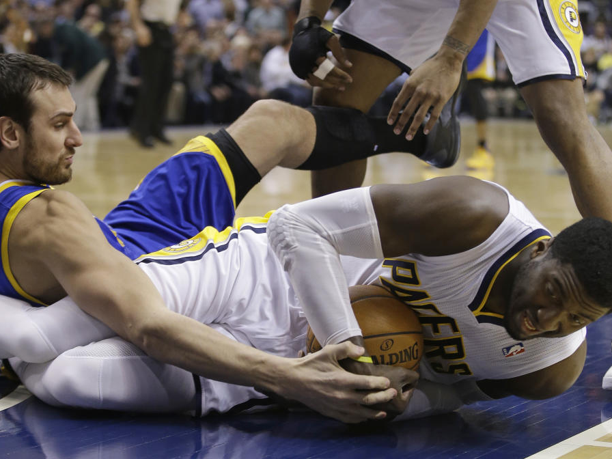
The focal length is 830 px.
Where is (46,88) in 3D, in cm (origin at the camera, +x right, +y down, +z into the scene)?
(-81, -44, 258)

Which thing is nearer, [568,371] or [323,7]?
[568,371]

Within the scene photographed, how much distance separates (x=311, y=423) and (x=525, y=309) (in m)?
0.72

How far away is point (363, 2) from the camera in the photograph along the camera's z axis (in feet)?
11.4

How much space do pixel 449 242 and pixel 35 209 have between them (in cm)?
121

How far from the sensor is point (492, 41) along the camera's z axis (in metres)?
7.86

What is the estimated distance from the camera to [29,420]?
7.77 ft

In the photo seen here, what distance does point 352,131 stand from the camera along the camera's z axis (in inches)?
132

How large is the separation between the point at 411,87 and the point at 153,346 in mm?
1271

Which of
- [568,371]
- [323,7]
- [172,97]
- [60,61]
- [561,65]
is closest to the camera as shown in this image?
[568,371]

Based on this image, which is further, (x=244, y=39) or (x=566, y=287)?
(x=244, y=39)

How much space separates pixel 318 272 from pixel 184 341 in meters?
0.42

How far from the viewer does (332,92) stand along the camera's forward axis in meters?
3.45

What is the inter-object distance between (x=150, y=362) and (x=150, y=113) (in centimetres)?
866

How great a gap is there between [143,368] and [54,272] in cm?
38

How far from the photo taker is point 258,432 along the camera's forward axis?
228 centimetres

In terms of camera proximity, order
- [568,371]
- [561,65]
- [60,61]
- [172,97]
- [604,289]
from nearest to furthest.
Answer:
[604,289], [568,371], [561,65], [60,61], [172,97]

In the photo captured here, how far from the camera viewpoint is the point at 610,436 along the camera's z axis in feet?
7.34

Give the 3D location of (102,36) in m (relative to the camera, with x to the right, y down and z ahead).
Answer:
(-3.16, -3.00, 12.83)

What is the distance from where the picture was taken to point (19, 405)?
8.26ft

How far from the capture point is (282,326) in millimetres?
2580

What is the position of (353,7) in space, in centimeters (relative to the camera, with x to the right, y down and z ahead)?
(20, -95, 352)

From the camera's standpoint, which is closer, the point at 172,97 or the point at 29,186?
the point at 29,186
